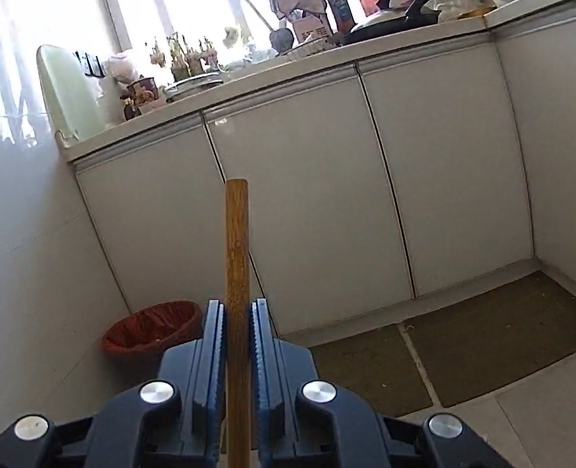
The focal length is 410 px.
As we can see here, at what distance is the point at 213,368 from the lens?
0.093m

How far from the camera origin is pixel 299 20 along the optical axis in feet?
4.513

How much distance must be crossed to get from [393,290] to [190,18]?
4.429ft

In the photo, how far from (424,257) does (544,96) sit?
53.7cm

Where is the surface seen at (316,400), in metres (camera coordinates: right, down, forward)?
(0.007, 0.035, 0.080)

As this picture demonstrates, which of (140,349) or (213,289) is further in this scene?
(213,289)

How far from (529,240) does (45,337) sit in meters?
1.301

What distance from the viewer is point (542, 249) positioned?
102.5cm

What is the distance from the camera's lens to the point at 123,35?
1.531 metres

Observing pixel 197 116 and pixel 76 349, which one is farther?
pixel 197 116

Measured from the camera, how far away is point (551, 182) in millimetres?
882

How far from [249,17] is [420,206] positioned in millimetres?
1055

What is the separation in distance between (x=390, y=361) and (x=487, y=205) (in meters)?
0.497

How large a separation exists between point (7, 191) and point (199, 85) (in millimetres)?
857

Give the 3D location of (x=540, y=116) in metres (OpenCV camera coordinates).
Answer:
(0.636, -0.276, 0.836)

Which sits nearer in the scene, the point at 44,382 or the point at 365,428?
the point at 365,428

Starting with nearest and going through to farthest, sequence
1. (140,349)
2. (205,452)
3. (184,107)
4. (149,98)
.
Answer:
(205,452) → (140,349) → (184,107) → (149,98)

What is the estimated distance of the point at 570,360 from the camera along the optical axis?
744 millimetres

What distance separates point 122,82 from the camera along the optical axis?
1451mm

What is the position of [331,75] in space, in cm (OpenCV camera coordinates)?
(11.3, -38.7, 94.1)

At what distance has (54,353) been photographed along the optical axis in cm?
75.3

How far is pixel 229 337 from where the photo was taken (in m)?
0.119

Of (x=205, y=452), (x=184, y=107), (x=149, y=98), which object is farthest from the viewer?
(x=149, y=98)
